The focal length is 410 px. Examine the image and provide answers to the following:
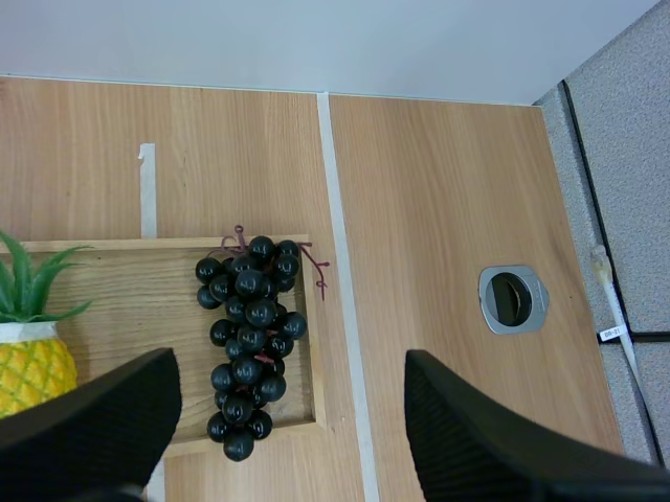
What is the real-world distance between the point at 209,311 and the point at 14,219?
168 mm

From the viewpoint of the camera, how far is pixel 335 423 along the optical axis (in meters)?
0.343

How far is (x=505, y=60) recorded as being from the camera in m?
0.389

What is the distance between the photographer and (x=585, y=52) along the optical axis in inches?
15.42

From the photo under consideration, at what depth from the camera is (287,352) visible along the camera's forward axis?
0.303m

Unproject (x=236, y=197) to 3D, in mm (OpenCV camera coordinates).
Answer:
(-91, -52, 364)

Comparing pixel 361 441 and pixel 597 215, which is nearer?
pixel 361 441

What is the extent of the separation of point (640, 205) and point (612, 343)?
14.3 centimetres

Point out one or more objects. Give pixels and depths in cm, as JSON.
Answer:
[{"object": "grapes", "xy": [249, 339], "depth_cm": 28.4}]

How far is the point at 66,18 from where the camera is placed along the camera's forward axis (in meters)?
0.288

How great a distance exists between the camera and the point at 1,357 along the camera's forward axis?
0.240m

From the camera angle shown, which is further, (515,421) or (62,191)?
(62,191)

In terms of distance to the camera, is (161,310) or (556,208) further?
(556,208)

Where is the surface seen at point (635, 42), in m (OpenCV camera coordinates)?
(0.266, -0.190, 0.359)

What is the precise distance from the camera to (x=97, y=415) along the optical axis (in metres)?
0.079

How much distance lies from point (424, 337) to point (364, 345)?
0.059 meters

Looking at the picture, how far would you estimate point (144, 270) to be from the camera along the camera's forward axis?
32.3cm
